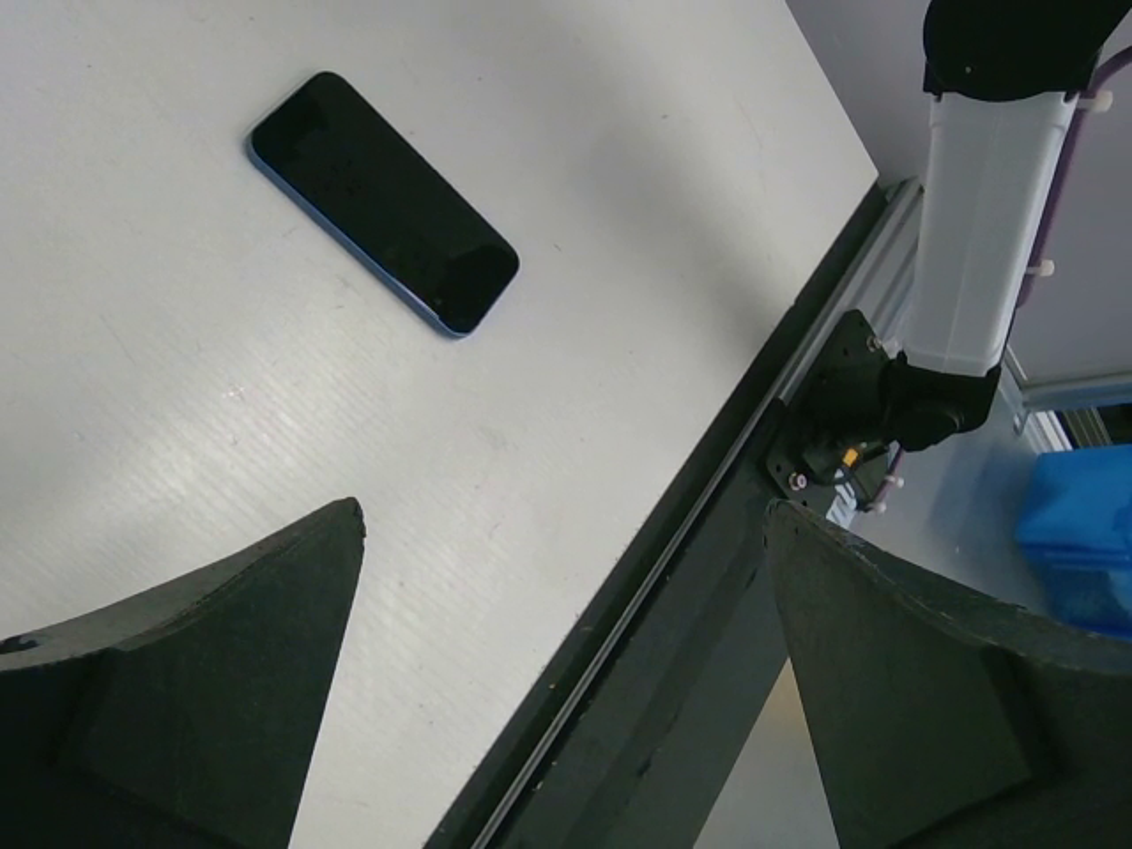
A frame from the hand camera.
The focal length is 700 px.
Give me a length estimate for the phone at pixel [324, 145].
14.4 centimetres
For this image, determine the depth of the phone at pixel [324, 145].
35.3 centimetres
